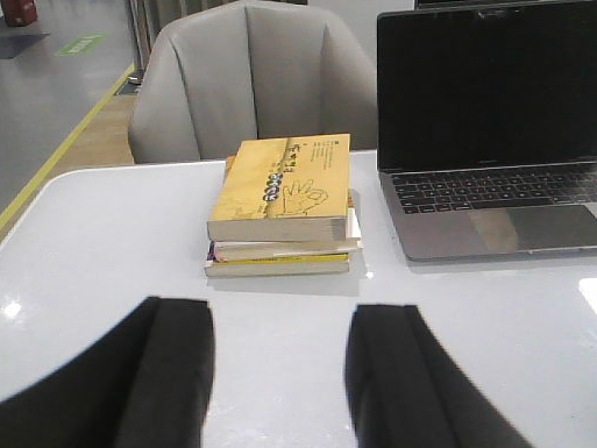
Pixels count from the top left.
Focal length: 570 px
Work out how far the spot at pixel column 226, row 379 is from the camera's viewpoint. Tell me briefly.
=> Looking through the camera, the spot at pixel column 226, row 379 is about 48.5 centimetres away.
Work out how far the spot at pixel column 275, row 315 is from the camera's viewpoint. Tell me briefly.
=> Looking through the camera, the spot at pixel column 275, row 315 is about 55.2 centimetres away.
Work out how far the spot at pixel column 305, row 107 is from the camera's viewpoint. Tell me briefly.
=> Looking through the camera, the spot at pixel column 305, row 107 is about 109.4 centimetres away.
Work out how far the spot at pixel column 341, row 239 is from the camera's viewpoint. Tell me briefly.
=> Looking through the camera, the spot at pixel column 341, row 239 is about 58.4 centimetres away.
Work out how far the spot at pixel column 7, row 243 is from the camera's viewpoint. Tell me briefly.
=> Looking through the camera, the spot at pixel column 7, row 243 is about 69.1 centimetres away.
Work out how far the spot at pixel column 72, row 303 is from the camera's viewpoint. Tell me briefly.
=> Looking through the camera, the spot at pixel column 72, row 303 is about 58.5 centimetres away.
